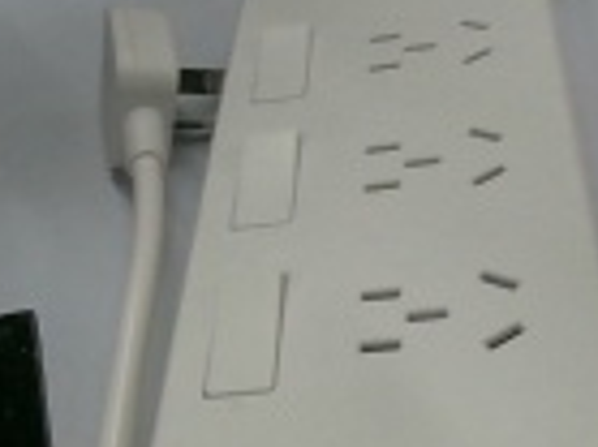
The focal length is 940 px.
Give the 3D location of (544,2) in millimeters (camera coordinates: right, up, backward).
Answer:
(64, 57, -241)

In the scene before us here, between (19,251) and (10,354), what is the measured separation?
0.173 m

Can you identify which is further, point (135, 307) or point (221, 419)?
point (135, 307)

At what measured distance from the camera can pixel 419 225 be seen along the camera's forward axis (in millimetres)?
194

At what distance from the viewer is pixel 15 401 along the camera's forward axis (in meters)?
0.091

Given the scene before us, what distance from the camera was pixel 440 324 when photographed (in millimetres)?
175

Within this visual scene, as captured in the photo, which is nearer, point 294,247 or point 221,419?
point 221,419

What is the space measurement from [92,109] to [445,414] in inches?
6.98

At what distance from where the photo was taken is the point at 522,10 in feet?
0.789

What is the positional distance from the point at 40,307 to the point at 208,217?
5.7 cm

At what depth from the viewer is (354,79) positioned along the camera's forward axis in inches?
9.29

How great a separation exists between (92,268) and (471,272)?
108mm

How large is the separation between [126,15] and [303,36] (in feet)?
0.162

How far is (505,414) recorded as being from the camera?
15.7 centimetres

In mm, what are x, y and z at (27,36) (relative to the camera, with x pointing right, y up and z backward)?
(-93, 64, -339)

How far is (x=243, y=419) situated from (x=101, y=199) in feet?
0.370

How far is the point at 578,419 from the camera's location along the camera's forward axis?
0.503 ft

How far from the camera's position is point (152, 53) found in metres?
0.250

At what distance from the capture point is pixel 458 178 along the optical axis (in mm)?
201

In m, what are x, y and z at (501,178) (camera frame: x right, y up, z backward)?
(0.044, 0.010, -0.198)

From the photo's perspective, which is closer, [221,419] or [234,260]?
[221,419]
